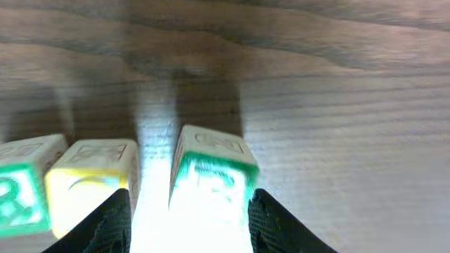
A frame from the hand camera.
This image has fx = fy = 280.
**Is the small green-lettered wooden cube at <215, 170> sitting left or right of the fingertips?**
Right, no doubt.

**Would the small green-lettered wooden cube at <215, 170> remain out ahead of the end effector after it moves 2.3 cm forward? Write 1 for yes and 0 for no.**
0

